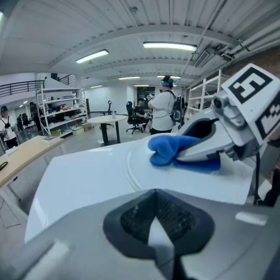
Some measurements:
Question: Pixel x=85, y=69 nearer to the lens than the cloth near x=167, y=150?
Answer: no

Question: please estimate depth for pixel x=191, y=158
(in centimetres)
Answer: 13 centimetres

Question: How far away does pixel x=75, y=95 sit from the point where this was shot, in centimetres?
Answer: 373 centimetres

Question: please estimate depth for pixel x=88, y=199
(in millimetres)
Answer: 123 millimetres

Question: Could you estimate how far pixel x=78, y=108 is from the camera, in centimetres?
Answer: 354 centimetres

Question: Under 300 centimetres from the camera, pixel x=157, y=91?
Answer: no

